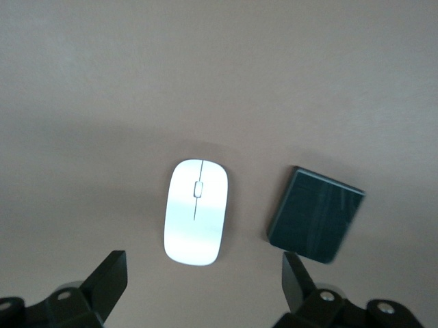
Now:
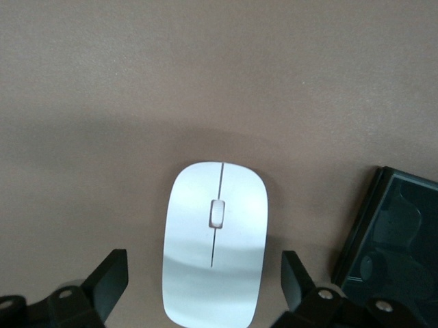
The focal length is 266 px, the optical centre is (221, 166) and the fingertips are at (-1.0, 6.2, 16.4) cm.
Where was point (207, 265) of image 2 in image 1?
[192, 218]
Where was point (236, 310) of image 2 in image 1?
[208, 248]
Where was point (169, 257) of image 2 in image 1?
[170, 213]
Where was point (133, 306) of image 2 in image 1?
[142, 249]
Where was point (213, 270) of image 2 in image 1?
[195, 222]
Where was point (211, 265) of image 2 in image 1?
[194, 219]
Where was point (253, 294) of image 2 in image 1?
[218, 239]
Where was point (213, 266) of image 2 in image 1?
[195, 220]
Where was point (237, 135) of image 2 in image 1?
[211, 144]
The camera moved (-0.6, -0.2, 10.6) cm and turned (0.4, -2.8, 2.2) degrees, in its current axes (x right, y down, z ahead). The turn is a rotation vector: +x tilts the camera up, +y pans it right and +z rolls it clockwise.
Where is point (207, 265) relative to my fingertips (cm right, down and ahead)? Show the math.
Match in image 1: (192, 218)
Lens distortion: small
With the camera's turn undone = (192, 218) rotated by (-0.4, 2.8, -2.2) degrees = (207, 221)
Disparity in y = 221 - 265 = -44 px
Pixels from centre = 221 - 166 = 55 px
Depth = (focal length · move down - pixels from centre · move ahead) / disparity = (266 · (-0.2) - 55 · 10.6) / (-44) = (-53.2 - 583) / (-44) = -636.2 / (-44) = 14.5 cm
Right of the camera = (x - centre x) · depth / focal length = (207 - 221) · 14.5 / 266 = -0.8 cm
Down from the camera = (y - centre y) · depth / focal length = (265 - 166) · 14.5 / 266 = 5.4 cm
Offset = (right, down, depth) - fingertips = (-0.8, 5.4, 14.5) - (-1.0, 6.2, 16.4) = (0.2, -0.8, -1.9) cm
If I closed now, would that point be between the fingertips? yes
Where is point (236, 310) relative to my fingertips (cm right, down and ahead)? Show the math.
Match in image 1: (208, 248)
Lens distortion: small
With the camera's turn undone = (208, 248) rotated by (-0.4, 2.8, -2.2) degrees = (224, 250)
Disparity in y = 250 - 310 = -60 px
Pixels from centre = 250 - 166 = 84 px
Depth = (focal length · move down - pixels from centre · move ahead) / disparity = (266 · (-0.2) - 84 · 10.6) / (-60) = (-53.2 - 890.4) / (-60) = -943.6 / (-60) = 15.7 cm
Right of the camera = (x - centre x) · depth / focal length = (236 - 221) · 15.7 / 266 = 0.9 cm
Down from the camera = (y - centre y) · depth / focal length = (310 - 166) · 15.7 / 266 = 8.5 cm
Offset = (right, down, depth) - fingertips = (0.9, 8.5, 15.7) - (-1.0, 6.2, 16.4) = (1.9, 2.3, -0.7) cm
If I closed now, would that point be between the fingertips? no
